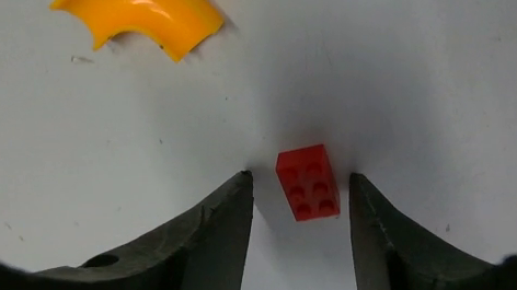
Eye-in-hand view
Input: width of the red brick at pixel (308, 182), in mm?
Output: Around 17 millimetres, I'd say.
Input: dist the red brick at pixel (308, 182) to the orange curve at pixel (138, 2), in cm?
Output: Roughly 7 centimetres in a straight line.
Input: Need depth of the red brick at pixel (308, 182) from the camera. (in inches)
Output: I'd say 6 inches.
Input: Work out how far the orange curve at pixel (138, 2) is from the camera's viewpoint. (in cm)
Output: It's about 11 centimetres away.
